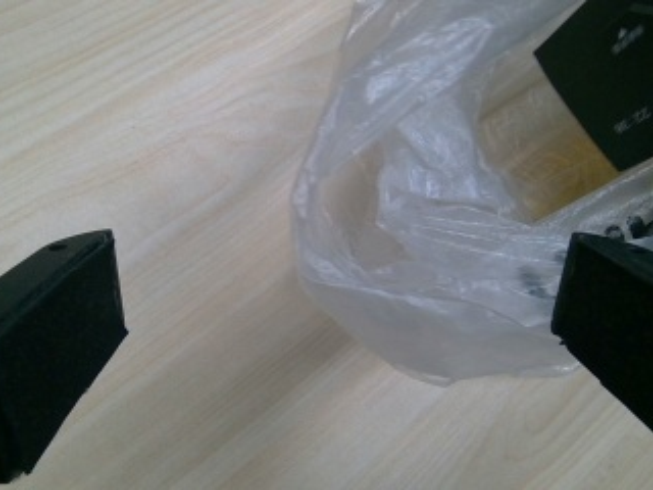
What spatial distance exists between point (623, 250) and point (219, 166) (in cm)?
15.0

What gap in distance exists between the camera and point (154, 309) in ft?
0.56

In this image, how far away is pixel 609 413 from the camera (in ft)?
0.64

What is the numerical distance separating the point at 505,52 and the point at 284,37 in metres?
0.11

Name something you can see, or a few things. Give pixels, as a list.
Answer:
- bag (425,254)

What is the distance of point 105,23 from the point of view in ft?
0.64

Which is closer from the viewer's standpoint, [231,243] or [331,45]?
[231,243]

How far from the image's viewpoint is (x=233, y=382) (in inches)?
6.71

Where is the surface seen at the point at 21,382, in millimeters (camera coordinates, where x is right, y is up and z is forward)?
(-45, -20, 63)

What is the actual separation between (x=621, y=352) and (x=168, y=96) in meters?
0.18

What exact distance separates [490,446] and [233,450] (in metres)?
0.10

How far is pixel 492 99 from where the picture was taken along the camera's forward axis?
0.728ft

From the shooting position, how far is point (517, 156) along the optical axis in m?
0.22

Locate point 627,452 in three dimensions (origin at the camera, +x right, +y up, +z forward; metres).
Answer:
(0.128, -0.088, 0.193)

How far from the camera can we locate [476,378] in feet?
0.61

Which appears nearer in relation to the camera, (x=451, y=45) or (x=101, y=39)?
(x=101, y=39)

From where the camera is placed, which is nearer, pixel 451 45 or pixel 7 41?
pixel 7 41

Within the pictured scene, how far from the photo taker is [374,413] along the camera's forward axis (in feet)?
0.58
